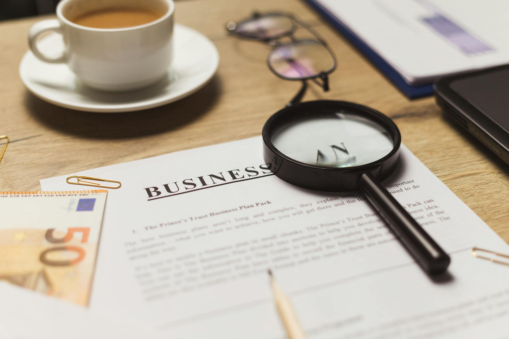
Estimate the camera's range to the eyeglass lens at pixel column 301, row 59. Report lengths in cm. roughly 49.1 centimetres
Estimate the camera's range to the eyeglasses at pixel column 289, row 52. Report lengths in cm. roughly 49.9 centimetres
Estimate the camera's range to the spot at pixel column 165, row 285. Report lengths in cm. roughly 32.1 centimetres
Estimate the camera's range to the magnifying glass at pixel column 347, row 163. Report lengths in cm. roughly 36.8 centimetres
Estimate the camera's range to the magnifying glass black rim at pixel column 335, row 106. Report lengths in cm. roughly 40.1 centimetres
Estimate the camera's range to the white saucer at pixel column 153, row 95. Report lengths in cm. roughly 43.9 centimetres
